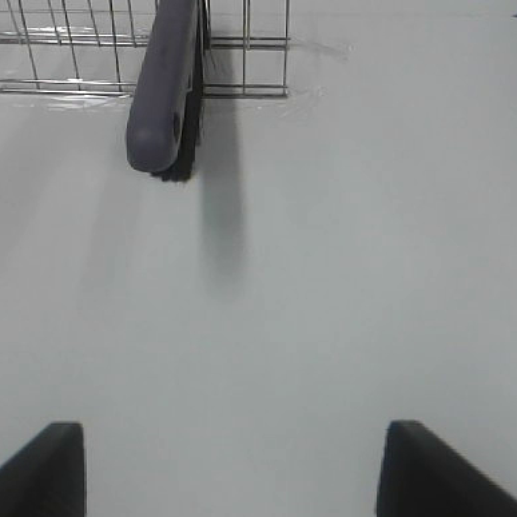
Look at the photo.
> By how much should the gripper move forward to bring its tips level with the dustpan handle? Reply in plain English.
Still 25.7 centimeters.
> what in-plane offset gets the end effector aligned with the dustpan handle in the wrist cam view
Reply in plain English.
Adjust 3.6 centimeters left and 2.9 centimeters up.
